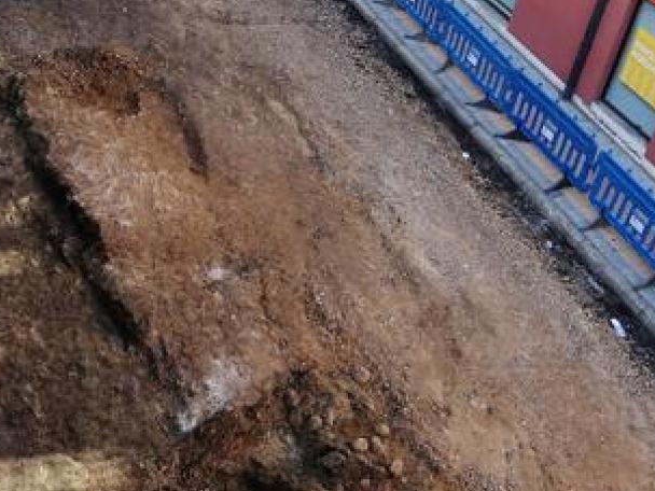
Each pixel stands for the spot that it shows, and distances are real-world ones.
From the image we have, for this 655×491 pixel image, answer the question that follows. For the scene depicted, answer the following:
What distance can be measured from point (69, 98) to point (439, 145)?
14.3 feet

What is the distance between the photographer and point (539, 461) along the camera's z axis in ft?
30.2

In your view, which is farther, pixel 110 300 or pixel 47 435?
pixel 110 300

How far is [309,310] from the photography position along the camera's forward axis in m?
10.0

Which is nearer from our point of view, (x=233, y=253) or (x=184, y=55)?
(x=233, y=253)

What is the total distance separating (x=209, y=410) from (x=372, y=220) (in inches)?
138

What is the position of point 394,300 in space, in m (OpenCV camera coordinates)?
(0.63, 0.53, 10.43)

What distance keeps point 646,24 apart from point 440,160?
2863mm

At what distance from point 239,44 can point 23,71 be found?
305 centimetres

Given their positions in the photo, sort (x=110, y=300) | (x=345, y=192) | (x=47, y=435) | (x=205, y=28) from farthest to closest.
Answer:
(x=205, y=28)
(x=345, y=192)
(x=110, y=300)
(x=47, y=435)

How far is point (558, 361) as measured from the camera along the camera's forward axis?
10312mm

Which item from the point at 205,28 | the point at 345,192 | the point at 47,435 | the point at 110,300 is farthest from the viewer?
the point at 205,28

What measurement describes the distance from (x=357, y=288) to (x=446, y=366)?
118 cm

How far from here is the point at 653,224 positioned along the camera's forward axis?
11387 millimetres

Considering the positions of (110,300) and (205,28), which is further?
(205,28)

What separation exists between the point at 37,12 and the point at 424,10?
5.21 m

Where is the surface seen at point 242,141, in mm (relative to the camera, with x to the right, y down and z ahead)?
(-950, -1167, 12108)

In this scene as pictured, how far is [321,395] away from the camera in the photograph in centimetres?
905

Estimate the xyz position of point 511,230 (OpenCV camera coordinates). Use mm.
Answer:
(1950, -156, 11915)

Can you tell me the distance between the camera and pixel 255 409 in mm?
8812

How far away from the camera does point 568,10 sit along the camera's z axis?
1407 centimetres

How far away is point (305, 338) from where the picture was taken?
965cm

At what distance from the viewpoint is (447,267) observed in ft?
36.4
